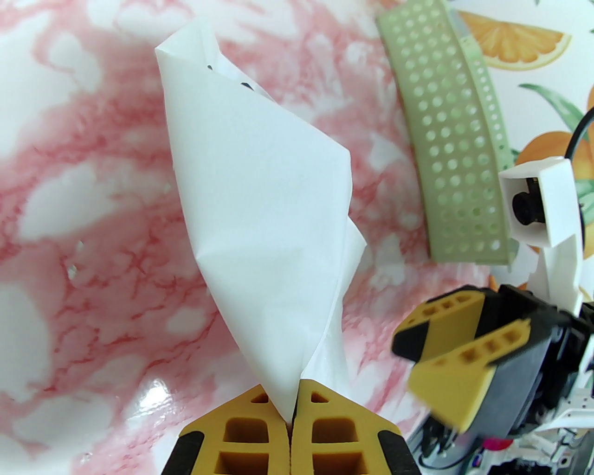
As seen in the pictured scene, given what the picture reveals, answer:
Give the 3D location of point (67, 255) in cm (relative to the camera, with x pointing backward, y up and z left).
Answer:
(-8.9, -0.6, 7.8)

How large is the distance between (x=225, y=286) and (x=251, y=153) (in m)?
0.030

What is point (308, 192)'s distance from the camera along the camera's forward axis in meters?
0.077

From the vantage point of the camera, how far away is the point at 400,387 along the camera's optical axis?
24.2 centimetres

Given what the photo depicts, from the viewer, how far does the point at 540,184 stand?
10.8cm

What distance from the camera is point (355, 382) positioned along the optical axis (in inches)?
7.64

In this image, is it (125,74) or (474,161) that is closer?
(125,74)

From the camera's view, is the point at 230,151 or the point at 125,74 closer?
the point at 230,151

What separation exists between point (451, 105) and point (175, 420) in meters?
0.298

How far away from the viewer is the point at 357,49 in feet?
0.737

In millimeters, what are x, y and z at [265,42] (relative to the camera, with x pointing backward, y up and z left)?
(-156, 115, 14)

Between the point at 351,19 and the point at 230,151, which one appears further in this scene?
the point at 351,19

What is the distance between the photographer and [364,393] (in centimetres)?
20.2

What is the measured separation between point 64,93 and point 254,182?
91 millimetres

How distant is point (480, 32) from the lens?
46.4 centimetres

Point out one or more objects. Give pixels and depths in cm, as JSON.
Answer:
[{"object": "loosely rolled napkin", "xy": [260, 195], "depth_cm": 7.1}]

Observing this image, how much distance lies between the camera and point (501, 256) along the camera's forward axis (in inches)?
8.68

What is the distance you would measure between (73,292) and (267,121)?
8.7 cm
